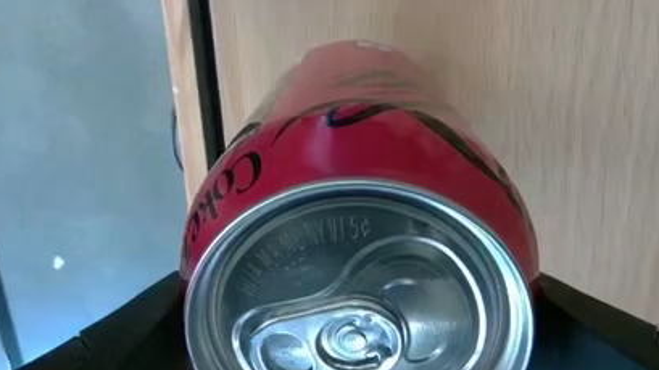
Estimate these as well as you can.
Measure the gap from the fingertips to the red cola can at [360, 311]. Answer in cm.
It's 3.0 centimetres.

